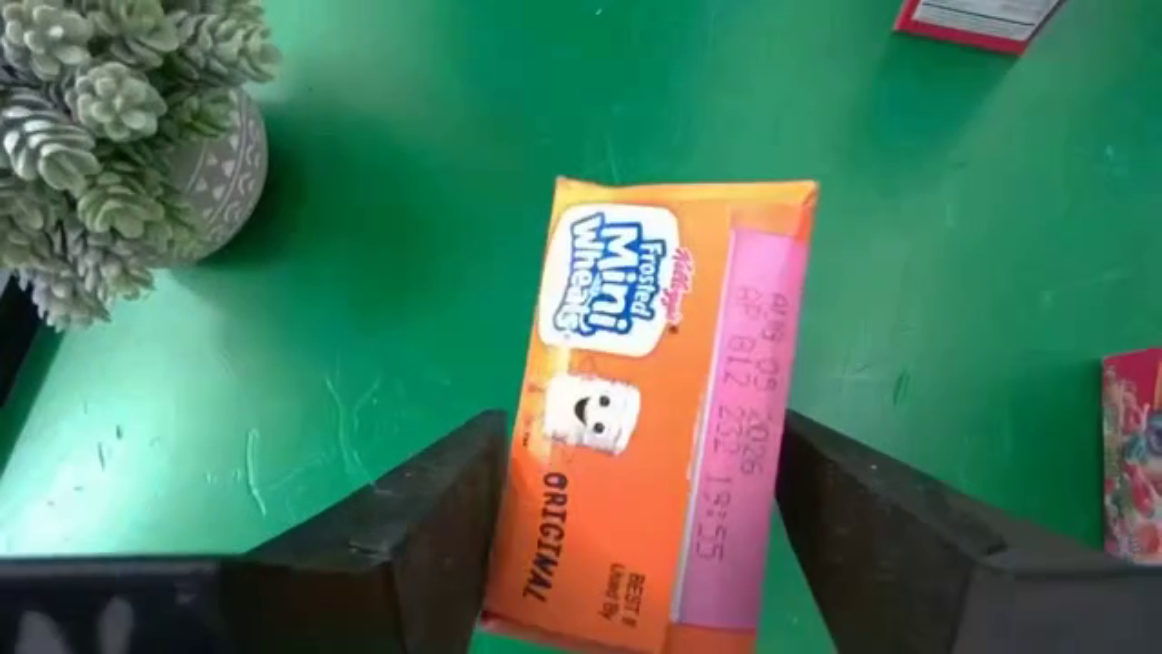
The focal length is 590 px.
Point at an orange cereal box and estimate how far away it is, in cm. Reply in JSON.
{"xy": [647, 433], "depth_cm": 8.6}
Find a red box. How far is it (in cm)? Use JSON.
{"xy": [999, 26], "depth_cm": 18.9}
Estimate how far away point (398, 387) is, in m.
0.23
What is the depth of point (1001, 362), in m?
0.19
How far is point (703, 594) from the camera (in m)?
0.08
